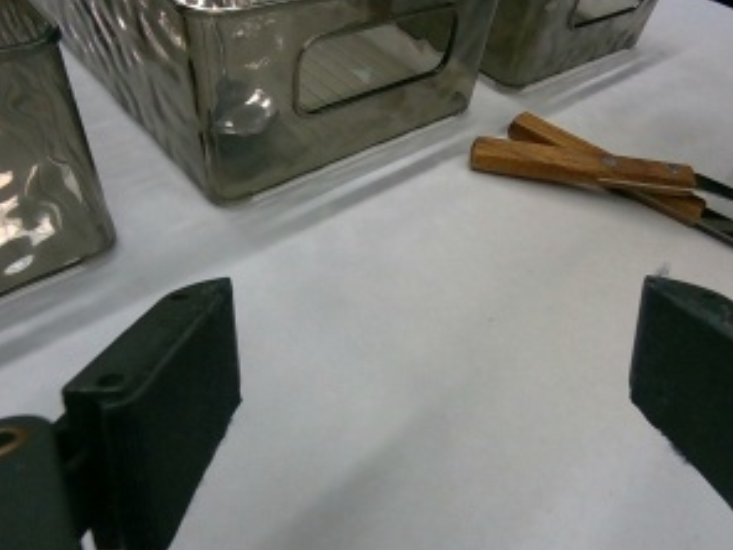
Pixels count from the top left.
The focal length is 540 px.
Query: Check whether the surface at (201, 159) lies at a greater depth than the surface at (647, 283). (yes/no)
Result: yes
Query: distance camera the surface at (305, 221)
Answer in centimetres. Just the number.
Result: 21.6
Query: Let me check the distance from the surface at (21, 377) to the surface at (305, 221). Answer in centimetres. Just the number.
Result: 10.7
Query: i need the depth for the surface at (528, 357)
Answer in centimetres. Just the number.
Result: 18.2
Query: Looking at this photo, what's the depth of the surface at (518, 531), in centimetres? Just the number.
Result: 14.3
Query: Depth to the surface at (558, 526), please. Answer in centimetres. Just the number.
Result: 14.5
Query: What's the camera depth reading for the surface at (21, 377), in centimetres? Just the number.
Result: 16.0
